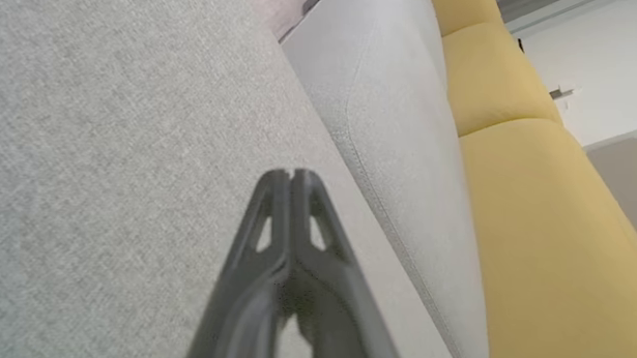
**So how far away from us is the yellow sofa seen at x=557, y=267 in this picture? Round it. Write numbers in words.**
one hundred seven centimetres

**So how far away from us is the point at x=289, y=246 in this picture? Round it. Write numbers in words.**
eight centimetres

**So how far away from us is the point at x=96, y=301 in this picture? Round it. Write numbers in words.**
fifteen centimetres

